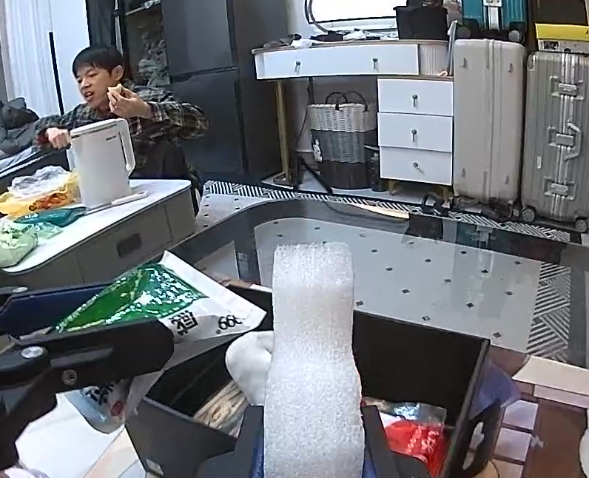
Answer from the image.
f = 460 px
Depth ordering question: the spot at (x=539, y=24) in front of the white foam strip at pixel (x=311, y=412) relative to the camera? Reply YES or NO. NO
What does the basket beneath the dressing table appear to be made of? Woven wicker or a similar material.
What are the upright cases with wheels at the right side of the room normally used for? They are normally used for carrying clothes and personal belongings when travelling.
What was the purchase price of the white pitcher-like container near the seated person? The photo does not show its price.
Is the spot at (x=324, y=171) located more distant from the camera compared to the spot at (x=192, y=407)? Reply YES or NO. YES
For this photo, is the spot at (x=391, y=13) or the open black box at pixel (x=437, y=368) closer to the camera? the open black box at pixel (x=437, y=368)
How far away does the spot at (x=481, y=147) sit from the point where this was shot? 1.82m
